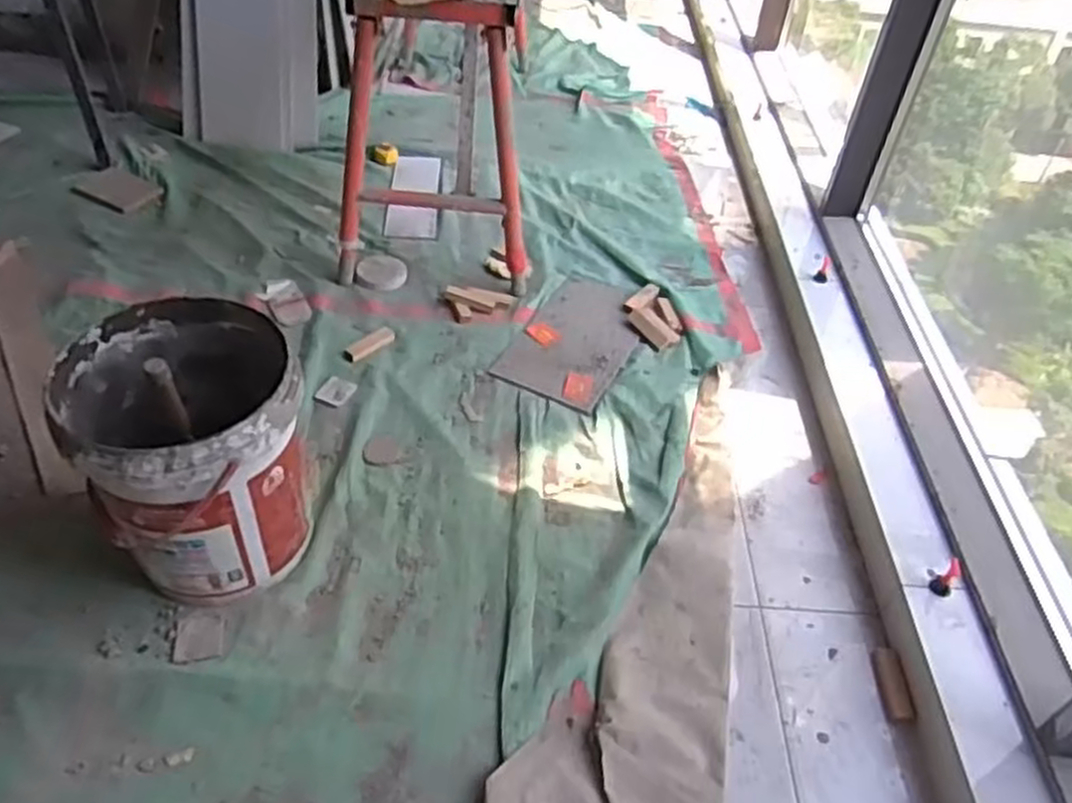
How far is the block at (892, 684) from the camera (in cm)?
118.8
